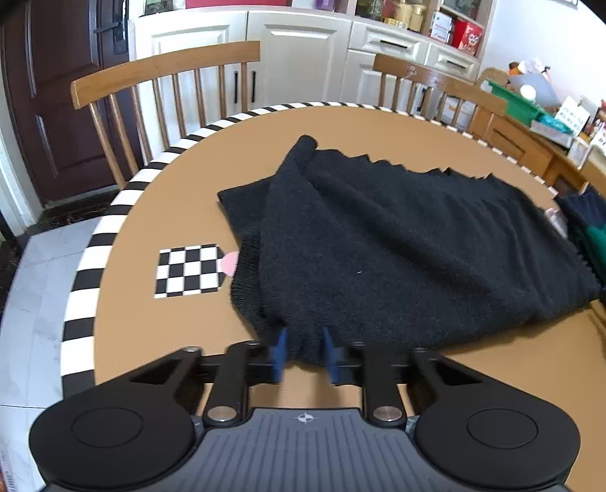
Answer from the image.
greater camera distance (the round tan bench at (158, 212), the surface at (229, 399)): The round tan bench at (158, 212)
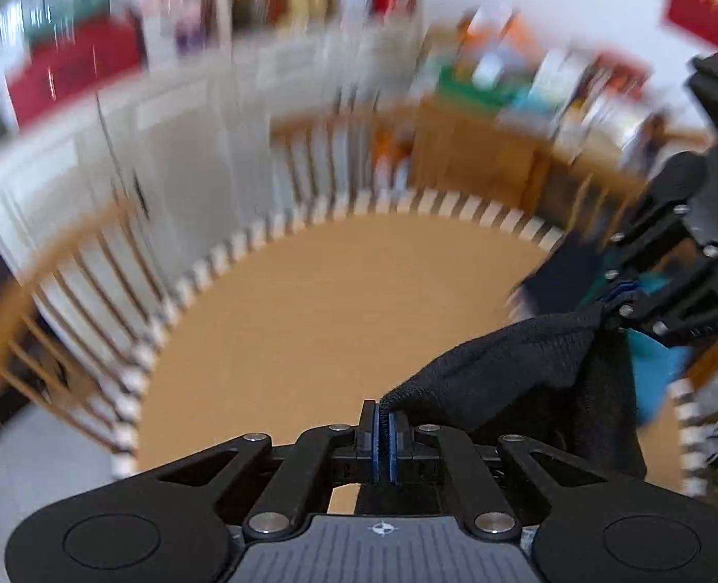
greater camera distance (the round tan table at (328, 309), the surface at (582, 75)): The surface at (582, 75)
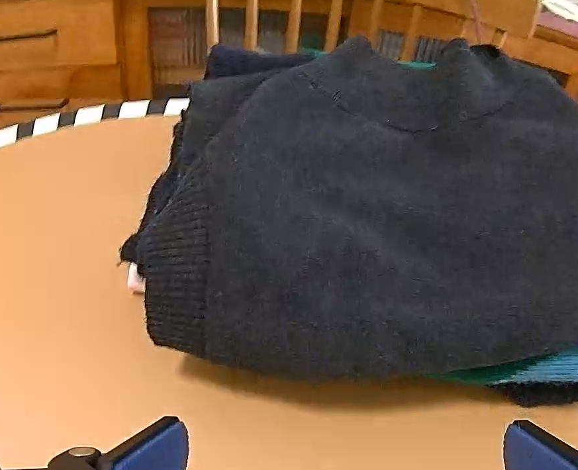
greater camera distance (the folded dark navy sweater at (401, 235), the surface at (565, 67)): The surface at (565, 67)
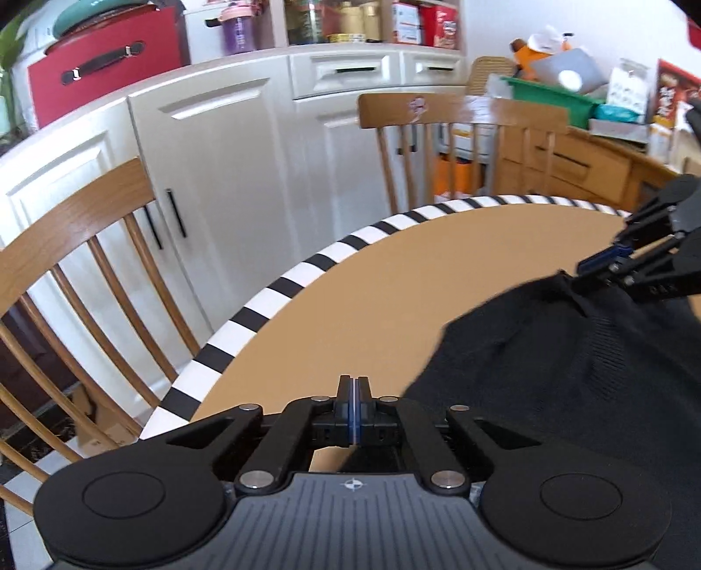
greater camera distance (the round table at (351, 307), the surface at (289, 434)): The round table at (351, 307)
